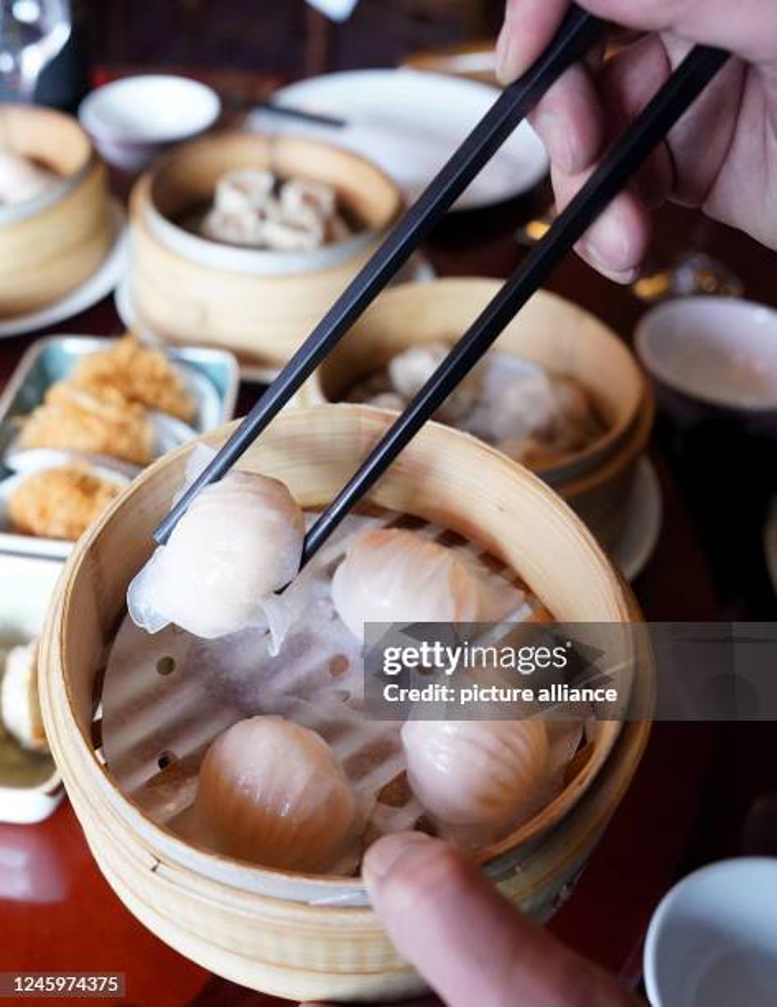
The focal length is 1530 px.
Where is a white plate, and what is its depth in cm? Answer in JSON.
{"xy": [255, 371], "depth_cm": 72.6}
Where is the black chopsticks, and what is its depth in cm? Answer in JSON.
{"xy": [511, 288], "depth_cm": 44.5}
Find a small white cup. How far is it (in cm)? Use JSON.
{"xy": [147, 117], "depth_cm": 91.2}
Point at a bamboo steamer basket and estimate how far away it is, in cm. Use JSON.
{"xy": [287, 904], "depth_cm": 42.3}
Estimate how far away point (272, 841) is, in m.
0.458
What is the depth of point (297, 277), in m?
0.718
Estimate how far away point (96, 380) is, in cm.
66.7
